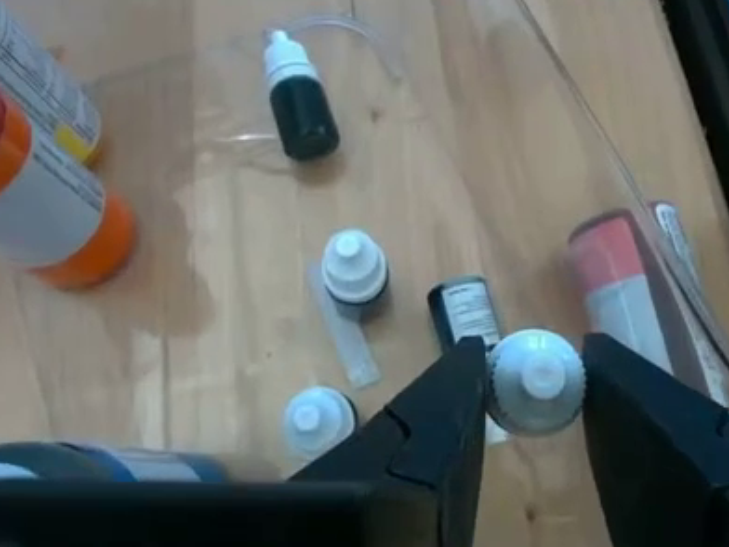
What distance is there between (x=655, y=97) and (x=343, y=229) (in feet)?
0.45

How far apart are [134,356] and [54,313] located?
3.1 centimetres

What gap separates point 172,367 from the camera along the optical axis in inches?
8.06

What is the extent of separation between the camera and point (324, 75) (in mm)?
237

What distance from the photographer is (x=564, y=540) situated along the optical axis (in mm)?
178

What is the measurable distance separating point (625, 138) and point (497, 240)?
0.224 feet

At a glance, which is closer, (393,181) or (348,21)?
(393,181)

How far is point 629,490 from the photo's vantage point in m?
0.08

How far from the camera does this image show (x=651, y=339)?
0.16 meters

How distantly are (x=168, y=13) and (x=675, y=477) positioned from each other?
254 millimetres

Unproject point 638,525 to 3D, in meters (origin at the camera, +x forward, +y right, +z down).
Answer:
(0.073, 0.035, 0.032)

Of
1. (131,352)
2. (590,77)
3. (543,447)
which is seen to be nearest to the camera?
(543,447)

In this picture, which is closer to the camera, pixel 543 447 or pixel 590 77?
pixel 543 447

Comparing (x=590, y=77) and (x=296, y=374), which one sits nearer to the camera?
(x=296, y=374)

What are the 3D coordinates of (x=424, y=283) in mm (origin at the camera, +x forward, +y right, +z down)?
(207, 21, 3)

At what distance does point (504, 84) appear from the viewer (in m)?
0.23

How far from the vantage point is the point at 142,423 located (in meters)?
0.20

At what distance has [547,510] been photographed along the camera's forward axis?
0.18 meters

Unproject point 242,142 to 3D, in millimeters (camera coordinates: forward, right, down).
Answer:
(230, -44, -48)

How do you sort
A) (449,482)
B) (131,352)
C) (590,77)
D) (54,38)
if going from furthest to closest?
1. (54,38)
2. (590,77)
3. (131,352)
4. (449,482)

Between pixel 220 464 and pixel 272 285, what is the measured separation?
0.06m

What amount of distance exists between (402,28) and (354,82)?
1.29 inches

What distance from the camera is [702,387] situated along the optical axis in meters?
0.15
